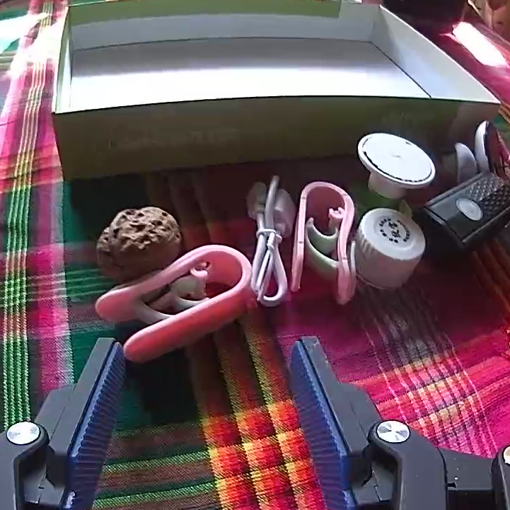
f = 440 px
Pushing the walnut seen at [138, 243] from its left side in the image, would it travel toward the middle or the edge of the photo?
the middle
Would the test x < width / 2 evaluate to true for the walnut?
yes
